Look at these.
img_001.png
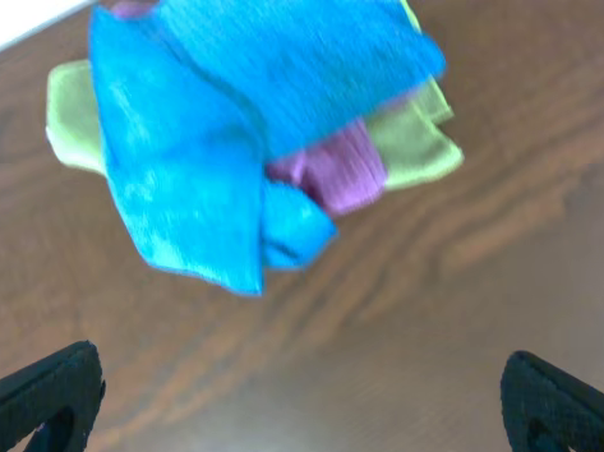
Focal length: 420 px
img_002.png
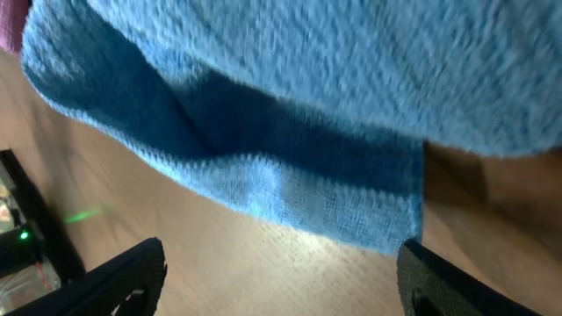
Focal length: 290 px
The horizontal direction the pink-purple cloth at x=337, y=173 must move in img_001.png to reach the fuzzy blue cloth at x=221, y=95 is left.
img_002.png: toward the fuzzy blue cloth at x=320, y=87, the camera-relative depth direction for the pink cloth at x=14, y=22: closer
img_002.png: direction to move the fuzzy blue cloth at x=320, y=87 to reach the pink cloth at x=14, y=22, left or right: left
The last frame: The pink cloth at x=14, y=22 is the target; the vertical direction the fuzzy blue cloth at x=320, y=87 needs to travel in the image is up.
